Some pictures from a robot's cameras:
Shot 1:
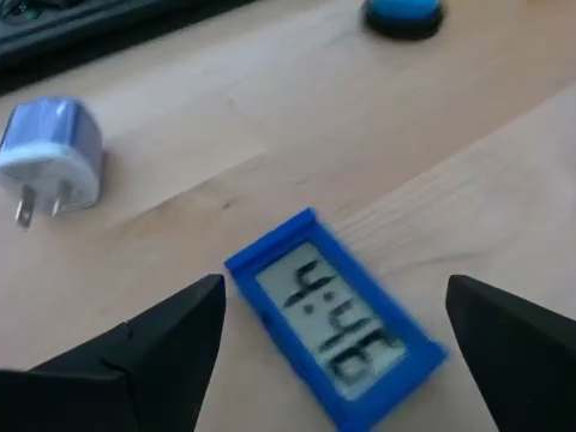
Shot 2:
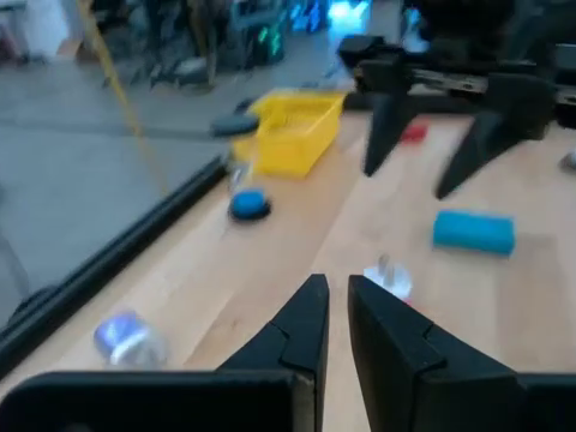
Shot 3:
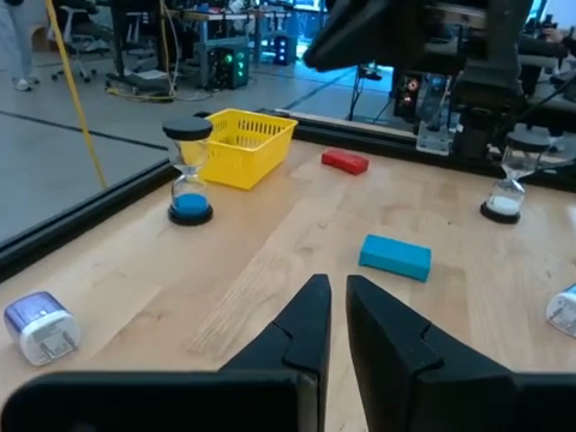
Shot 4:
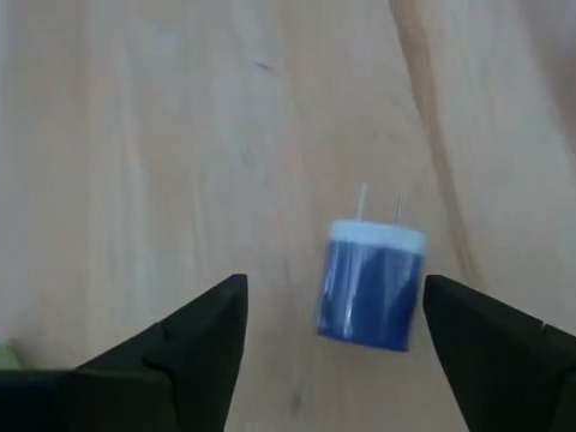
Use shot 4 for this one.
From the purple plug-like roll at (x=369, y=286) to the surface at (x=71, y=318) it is 117 millimeters.
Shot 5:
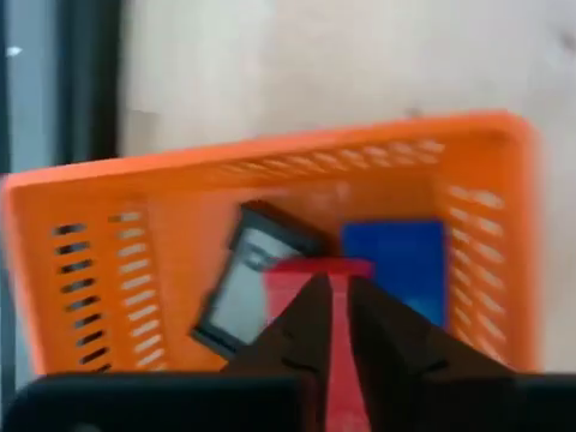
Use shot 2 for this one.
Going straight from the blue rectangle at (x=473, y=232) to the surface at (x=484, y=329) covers 90 millimeters.
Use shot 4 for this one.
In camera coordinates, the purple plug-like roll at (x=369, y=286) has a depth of 107 millimeters.
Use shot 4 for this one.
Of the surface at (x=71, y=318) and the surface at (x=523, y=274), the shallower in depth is the surface at (x=523, y=274).
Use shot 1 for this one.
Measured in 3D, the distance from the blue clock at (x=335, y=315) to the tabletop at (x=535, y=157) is 111 millimeters.
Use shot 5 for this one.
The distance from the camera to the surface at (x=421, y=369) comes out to 58 millimeters.
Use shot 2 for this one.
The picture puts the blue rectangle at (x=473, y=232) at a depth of 312 millimeters.
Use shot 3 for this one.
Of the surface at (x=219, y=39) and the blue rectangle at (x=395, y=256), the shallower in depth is the blue rectangle at (x=395, y=256).
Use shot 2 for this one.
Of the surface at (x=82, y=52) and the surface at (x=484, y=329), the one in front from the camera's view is the surface at (x=484, y=329).
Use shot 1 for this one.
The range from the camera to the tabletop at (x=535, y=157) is 155 millimeters.
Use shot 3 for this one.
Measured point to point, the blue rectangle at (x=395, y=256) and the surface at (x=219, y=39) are 4501 millimeters apart.
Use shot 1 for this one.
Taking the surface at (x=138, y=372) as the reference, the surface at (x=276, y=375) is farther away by 54 millimeters.
